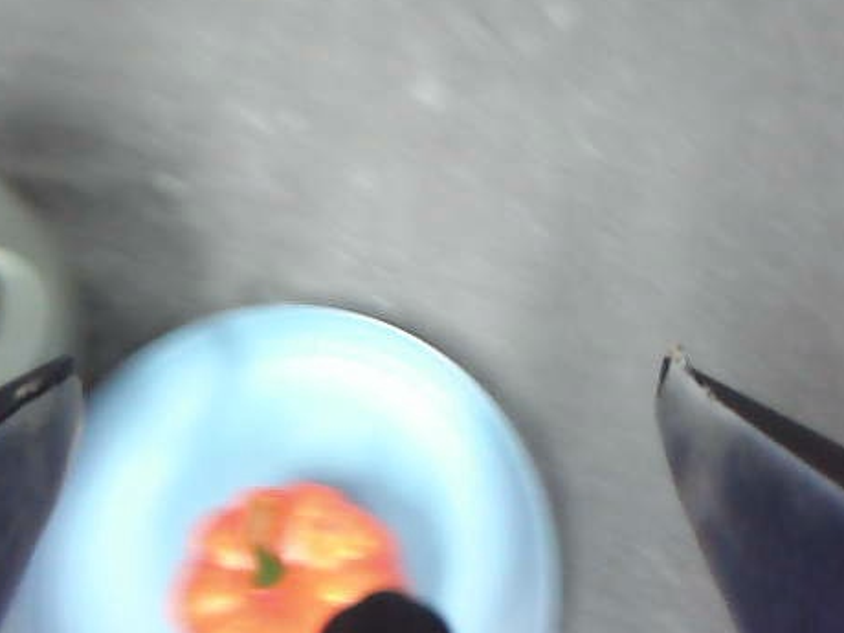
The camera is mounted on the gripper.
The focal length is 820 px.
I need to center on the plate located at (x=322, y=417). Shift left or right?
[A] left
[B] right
A

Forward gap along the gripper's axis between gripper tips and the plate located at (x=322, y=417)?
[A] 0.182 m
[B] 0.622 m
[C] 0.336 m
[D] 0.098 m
A

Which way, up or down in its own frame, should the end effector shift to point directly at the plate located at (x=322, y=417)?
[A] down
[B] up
A

